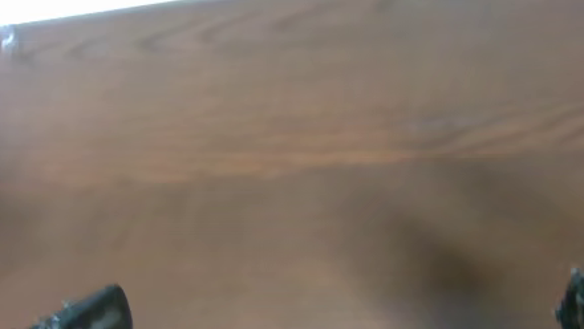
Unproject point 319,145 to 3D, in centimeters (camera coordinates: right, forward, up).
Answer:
(2.9, 43.6, 1.9)

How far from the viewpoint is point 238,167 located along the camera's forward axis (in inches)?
17.47

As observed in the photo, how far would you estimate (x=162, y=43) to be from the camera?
60.9 centimetres

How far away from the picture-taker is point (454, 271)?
329mm

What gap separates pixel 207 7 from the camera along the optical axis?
639mm

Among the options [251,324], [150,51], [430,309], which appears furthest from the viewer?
[150,51]

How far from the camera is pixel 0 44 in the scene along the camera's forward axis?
702 mm

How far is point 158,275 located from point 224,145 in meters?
0.147

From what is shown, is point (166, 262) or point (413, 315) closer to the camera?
point (413, 315)

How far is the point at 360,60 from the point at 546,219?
0.875 feet

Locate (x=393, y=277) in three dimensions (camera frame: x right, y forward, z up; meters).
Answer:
(0.082, 0.337, -0.091)

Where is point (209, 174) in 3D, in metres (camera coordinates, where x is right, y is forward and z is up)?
(-0.082, 0.447, -0.010)

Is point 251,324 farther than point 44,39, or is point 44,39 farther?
point 44,39

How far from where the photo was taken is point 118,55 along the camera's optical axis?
2.010 ft

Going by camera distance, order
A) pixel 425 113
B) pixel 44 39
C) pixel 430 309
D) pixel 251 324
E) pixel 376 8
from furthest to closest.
1. pixel 44 39
2. pixel 376 8
3. pixel 425 113
4. pixel 251 324
5. pixel 430 309

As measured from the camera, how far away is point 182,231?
1.352 feet

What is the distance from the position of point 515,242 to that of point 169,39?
1.658 ft

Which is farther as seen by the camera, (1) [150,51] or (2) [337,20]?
(1) [150,51]

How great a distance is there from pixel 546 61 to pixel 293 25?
30.7cm

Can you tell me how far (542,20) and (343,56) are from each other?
0.235m

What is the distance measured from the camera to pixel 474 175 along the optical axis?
14.74 inches

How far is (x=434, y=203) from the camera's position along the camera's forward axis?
1.207 feet

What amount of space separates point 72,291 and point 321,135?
27.0cm
